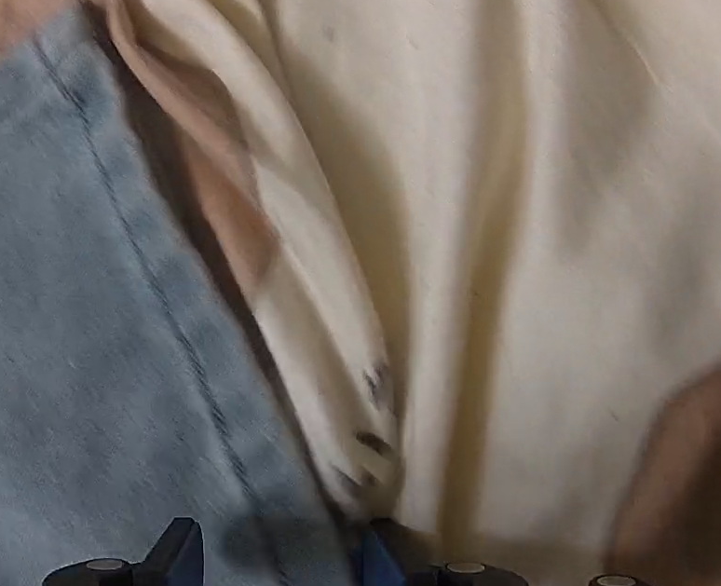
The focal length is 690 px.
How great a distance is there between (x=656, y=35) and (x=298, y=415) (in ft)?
0.39

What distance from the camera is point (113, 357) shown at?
170 mm

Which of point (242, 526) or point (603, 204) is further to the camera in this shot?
point (242, 526)

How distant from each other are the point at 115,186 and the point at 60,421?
0.07 meters

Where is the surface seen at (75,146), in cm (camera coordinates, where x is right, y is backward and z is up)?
(-7.4, -16.9, 4.0)

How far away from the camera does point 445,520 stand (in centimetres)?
14.8

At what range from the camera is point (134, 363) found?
0.17 meters

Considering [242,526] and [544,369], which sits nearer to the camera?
[544,369]

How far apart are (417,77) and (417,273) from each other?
0.04 meters

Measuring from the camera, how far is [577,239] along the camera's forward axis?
0.13 m

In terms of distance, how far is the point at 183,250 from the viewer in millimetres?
162

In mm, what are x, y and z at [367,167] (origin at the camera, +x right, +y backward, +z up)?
(2, -154, 28)

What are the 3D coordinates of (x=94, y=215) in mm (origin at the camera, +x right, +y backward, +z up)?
(-69, -170, 21)

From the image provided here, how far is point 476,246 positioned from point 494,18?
1.97 inches

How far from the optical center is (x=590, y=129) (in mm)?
133

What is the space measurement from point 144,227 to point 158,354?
3.2 centimetres

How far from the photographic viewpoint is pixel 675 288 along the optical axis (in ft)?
0.41

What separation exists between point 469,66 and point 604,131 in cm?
3.1

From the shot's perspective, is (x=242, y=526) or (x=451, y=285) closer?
(x=451, y=285)

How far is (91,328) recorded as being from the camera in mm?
171

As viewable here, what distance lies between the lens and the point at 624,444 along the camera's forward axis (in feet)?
0.42
